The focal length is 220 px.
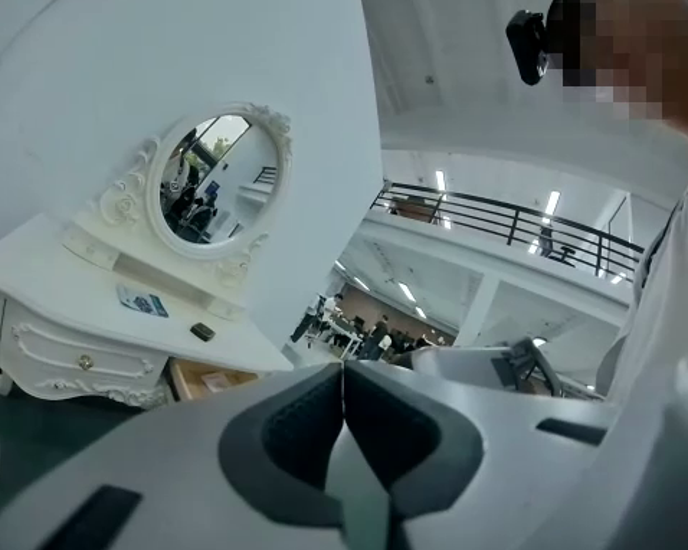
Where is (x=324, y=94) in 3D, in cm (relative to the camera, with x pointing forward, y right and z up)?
(87.4, -9.6, 90.1)

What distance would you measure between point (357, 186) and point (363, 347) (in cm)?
499.1

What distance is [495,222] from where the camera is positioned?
9.459 feet

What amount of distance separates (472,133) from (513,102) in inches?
37.88

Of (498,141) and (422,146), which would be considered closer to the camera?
(498,141)

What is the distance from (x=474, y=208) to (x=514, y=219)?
65.7cm

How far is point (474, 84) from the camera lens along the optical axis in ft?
8.895

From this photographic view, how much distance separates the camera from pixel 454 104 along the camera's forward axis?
325.4cm

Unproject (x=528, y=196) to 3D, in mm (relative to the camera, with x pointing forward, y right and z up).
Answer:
(3671, 4000, 1604)

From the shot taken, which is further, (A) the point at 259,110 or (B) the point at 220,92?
(A) the point at 259,110

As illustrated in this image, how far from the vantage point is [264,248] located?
0.999m

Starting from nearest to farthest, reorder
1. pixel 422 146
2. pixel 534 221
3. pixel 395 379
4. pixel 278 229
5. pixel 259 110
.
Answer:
1. pixel 395 379
2. pixel 259 110
3. pixel 278 229
4. pixel 534 221
5. pixel 422 146

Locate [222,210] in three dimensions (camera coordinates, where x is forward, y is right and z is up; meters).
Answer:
(0.817, -0.513, 0.263)

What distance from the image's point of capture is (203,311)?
0.763 metres

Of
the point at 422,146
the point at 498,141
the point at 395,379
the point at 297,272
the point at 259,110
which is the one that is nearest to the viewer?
the point at 395,379

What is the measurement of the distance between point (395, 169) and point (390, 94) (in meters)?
1.863

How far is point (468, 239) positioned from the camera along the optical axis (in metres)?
2.755

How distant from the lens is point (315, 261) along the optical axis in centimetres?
133.4

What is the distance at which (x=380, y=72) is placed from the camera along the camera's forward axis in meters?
3.405

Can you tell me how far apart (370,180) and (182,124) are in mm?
1188

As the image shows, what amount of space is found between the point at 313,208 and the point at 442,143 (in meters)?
4.071

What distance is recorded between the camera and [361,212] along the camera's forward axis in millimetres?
1506

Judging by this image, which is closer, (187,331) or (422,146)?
(187,331)
